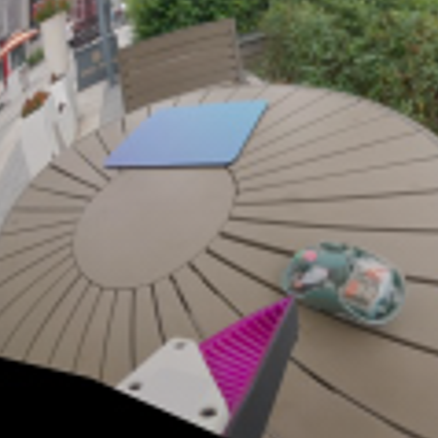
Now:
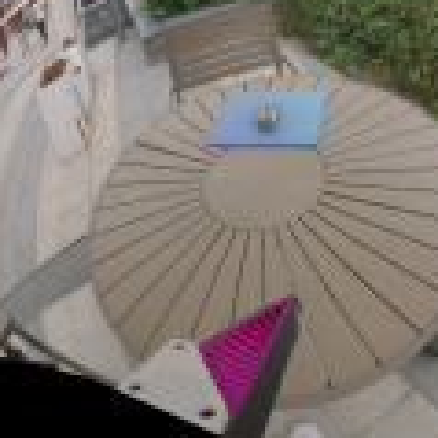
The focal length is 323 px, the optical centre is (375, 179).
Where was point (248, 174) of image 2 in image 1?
[132, 204]
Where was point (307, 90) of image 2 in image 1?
[248, 99]
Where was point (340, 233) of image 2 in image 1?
[229, 309]
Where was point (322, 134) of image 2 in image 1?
[245, 149]
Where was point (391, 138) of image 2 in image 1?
[351, 149]
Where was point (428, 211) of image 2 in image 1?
[407, 267]
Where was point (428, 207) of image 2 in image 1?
[407, 260]
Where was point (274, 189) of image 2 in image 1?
[154, 226]
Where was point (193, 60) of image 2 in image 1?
[145, 84]
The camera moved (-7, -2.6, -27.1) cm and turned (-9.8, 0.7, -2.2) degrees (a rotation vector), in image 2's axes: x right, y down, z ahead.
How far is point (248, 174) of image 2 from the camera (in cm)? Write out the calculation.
Match in image 1: (132, 204)
Lens distortion: too large to triangulate
Depth ≈ 59.1 cm
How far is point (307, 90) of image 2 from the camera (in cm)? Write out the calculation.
Match in image 1: (248, 99)
Lens distortion: too large to triangulate
Depth ≈ 81.2 cm
